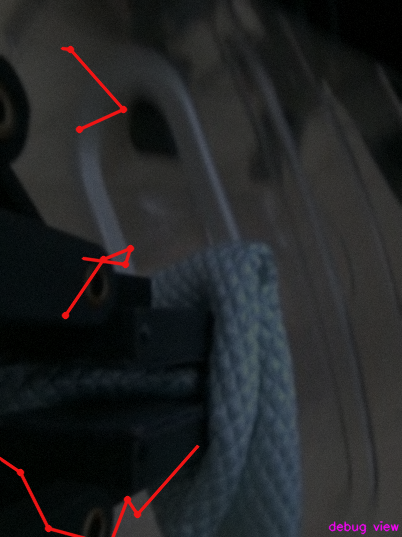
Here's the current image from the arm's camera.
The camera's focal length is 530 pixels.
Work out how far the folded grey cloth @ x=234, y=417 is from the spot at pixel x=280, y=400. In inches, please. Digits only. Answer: 0.4
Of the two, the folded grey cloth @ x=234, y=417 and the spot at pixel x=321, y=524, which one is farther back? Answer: spot at pixel x=321, y=524
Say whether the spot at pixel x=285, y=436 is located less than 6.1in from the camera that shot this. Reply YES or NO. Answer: YES
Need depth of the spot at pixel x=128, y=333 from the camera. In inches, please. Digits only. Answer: 2.8
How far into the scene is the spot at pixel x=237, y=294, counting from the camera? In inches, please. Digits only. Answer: 3.6
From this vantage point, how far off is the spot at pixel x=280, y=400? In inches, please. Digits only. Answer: 3.6
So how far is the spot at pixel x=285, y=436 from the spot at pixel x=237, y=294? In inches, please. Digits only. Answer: 1.0
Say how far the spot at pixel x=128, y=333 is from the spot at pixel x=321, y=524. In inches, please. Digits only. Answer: 11.3
